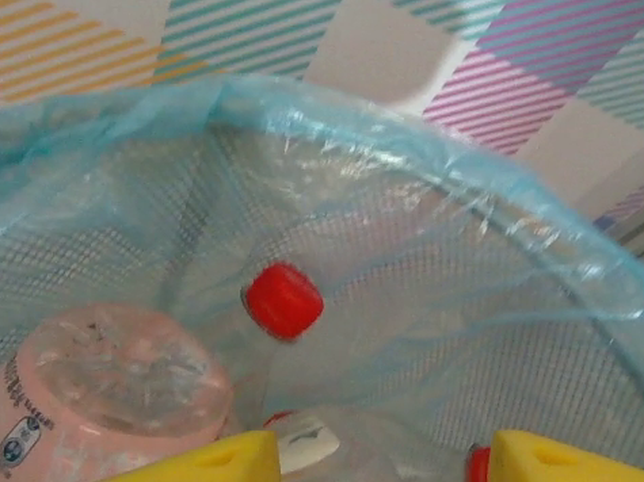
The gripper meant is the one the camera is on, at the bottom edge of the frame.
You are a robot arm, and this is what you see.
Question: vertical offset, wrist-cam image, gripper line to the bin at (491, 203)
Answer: Up 0.5 centimeters.

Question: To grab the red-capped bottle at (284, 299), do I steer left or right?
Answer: Left.

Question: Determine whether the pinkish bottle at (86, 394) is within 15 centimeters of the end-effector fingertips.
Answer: Yes.

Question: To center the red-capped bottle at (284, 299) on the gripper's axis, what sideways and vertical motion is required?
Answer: Left 3.9 centimeters / down 3.6 centimeters.

